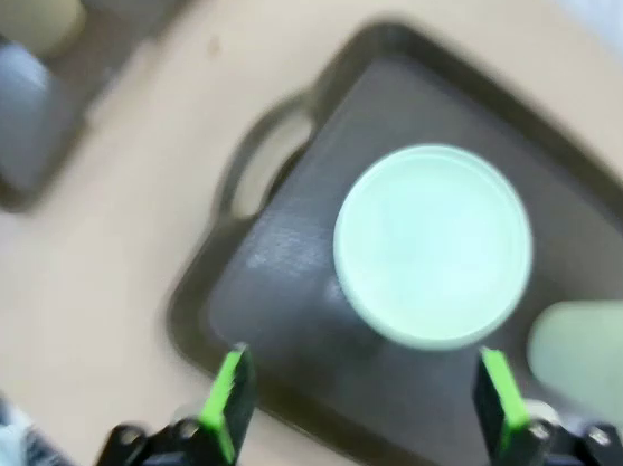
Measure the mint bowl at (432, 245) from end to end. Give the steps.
Actual size ≈ 11.8 cm
Edges: (433, 143), (433, 350)
Size in pixels = 350 − 143 = 207 px
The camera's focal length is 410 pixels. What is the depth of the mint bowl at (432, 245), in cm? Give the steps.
Depth = focal length × actual size ÷ size in pixels = 410 × 11.8 ÷ 207 = 23.4 cm
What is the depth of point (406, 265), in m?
0.24
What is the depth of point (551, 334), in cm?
25.4
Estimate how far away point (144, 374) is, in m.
0.26
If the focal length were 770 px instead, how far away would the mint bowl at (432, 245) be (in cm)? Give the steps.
Depth = focal length × actual size ÷ size in pixels = 770 × 11.8 ÷ 207 = 43.9 cm
